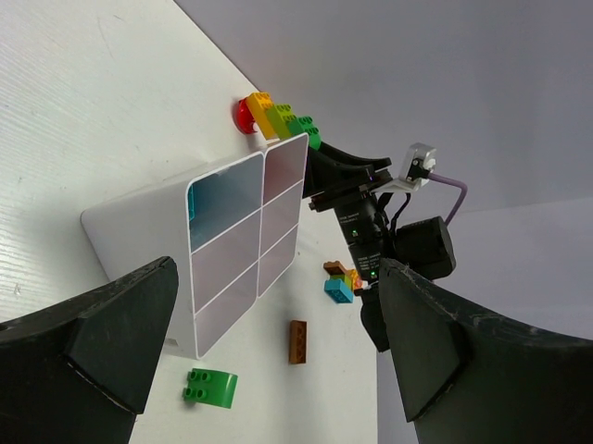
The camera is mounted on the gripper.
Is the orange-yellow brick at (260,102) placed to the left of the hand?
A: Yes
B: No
A: Yes
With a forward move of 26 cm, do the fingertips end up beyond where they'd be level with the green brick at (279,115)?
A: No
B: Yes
A: No
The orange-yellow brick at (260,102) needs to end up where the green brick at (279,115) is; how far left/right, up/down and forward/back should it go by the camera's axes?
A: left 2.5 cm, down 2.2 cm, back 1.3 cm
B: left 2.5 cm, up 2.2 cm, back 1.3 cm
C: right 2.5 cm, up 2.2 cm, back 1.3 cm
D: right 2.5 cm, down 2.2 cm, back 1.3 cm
D: right 2.5 cm, down 2.2 cm, back 1.3 cm
